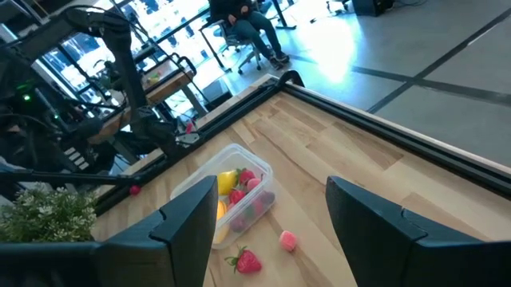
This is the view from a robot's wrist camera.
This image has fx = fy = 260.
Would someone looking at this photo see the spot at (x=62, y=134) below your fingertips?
No.
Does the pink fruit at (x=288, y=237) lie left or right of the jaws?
From what I can see, right.
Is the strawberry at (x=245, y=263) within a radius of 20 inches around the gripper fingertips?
Yes
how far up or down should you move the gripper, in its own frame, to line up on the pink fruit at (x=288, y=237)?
Moving 7.7 inches down aligns it.
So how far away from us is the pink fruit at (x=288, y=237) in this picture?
The pink fruit at (x=288, y=237) sits about 14.4 inches away.
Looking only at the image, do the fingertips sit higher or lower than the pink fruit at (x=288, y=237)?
In the image, the fingertips appear higher than the pink fruit at (x=288, y=237).
